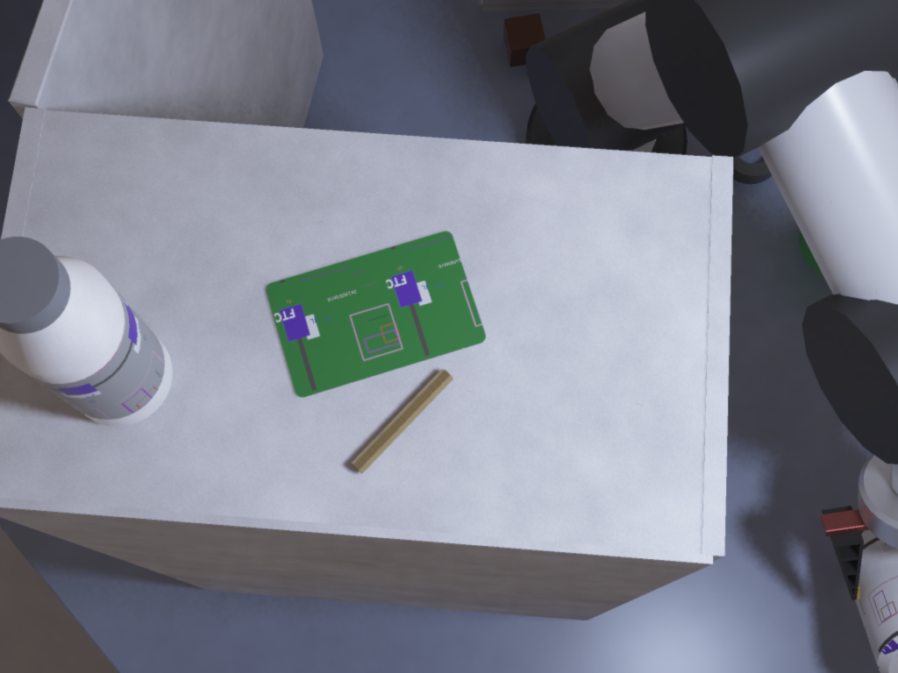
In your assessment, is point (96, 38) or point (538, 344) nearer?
point (538, 344)

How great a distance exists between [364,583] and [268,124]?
15.85 inches

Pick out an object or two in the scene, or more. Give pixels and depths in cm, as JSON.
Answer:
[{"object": "cube", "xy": [522, 37], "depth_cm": 113.7}]

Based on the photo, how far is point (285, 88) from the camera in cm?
104.7

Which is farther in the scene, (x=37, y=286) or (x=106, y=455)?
(x=106, y=455)

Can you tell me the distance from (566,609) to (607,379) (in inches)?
15.99

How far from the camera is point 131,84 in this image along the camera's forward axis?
2.271 feet

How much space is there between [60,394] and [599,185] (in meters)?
0.249

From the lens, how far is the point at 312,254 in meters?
0.557

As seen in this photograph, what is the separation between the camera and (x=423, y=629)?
1.032m

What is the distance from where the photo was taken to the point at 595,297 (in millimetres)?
551

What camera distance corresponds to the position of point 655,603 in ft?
3.400

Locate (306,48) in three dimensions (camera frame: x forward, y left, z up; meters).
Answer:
(1.092, 0.124, 0.251)

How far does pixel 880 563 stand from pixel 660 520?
456mm

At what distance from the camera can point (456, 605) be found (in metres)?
0.964

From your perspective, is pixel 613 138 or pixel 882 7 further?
pixel 613 138

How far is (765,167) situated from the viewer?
3.664 feet

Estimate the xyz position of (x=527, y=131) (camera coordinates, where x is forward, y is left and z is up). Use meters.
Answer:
(1.114, -0.070, 0.182)
